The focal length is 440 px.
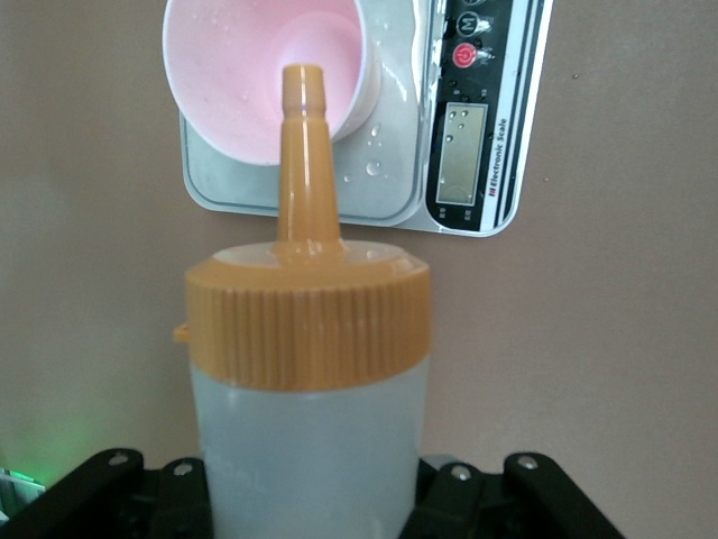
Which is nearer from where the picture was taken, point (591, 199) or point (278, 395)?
point (278, 395)

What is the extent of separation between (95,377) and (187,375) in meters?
0.10

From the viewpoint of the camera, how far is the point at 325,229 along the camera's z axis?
105mm

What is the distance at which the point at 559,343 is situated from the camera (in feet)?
0.93

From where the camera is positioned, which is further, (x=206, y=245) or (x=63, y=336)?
(x=63, y=336)

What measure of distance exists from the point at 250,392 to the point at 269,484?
2.0cm

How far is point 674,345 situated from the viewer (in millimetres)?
266

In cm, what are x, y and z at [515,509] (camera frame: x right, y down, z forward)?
(3.5, 5.4, 9.7)

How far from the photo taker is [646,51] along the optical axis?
0.23 metres

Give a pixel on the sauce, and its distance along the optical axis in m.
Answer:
(305, 372), 0.071 m

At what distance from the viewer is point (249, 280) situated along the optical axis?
0.237ft

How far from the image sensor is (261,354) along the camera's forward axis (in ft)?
0.23

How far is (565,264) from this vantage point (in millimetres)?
267

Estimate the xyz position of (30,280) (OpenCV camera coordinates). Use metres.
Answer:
(-0.287, 0.007, 0.373)

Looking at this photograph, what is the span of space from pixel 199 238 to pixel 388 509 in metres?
0.27

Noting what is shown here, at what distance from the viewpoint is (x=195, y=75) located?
0.17 m

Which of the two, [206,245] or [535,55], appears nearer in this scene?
[535,55]

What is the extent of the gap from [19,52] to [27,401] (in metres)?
0.32
